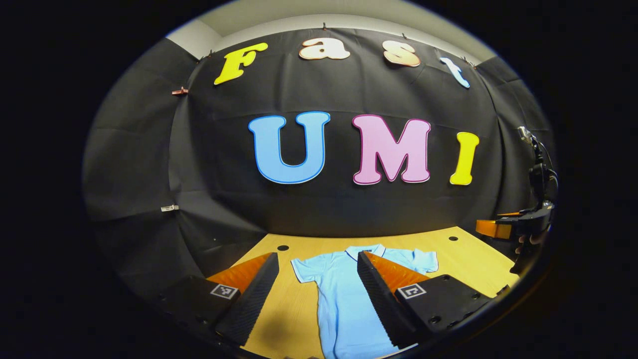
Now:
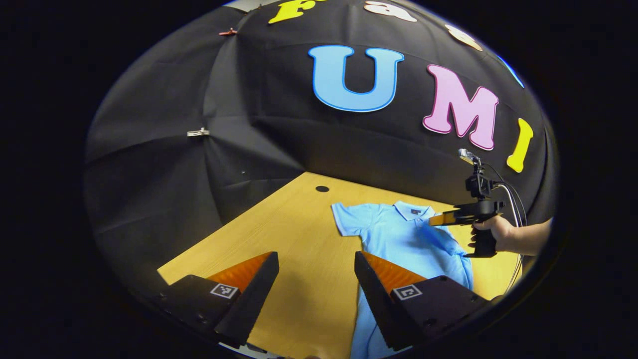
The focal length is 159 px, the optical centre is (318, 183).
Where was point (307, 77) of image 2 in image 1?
[250, 153]
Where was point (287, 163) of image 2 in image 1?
[250, 229]
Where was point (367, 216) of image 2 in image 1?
[321, 264]
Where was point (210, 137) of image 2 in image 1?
[180, 212]
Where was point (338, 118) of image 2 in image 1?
[283, 190]
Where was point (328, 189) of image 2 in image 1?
[288, 247]
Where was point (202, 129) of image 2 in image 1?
[172, 205]
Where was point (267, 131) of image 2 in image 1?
[227, 203]
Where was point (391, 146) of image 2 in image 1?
[331, 205]
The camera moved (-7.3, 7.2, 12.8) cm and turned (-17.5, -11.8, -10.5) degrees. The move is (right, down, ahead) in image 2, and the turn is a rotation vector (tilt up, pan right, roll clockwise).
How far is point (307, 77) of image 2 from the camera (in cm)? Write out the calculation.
In image 1: (250, 153)
Lens distortion: too large to triangulate
Estimated depth ≈ 45.4 cm
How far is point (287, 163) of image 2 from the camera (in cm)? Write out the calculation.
In image 1: (250, 229)
Lens distortion: too large to triangulate
Estimated depth ≈ 71.4 cm
